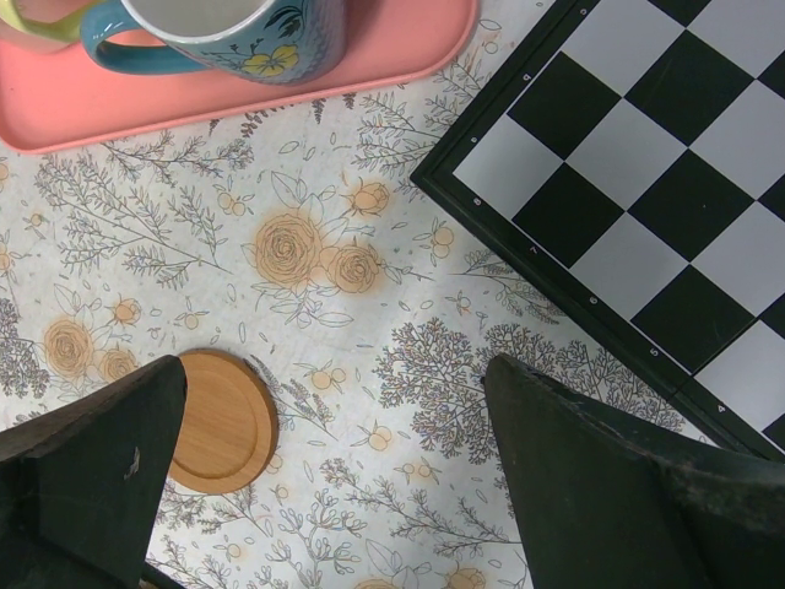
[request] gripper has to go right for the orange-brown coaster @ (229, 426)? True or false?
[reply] False
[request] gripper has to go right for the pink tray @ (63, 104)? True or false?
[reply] False
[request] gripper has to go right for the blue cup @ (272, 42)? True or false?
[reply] False
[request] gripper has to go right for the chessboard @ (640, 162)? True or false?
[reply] True
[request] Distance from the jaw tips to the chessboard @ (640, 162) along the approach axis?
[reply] 116 mm
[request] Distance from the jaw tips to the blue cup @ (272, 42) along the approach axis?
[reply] 126 mm
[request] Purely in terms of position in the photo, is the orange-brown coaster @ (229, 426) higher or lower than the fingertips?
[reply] Lower
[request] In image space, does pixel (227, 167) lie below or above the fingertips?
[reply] Above
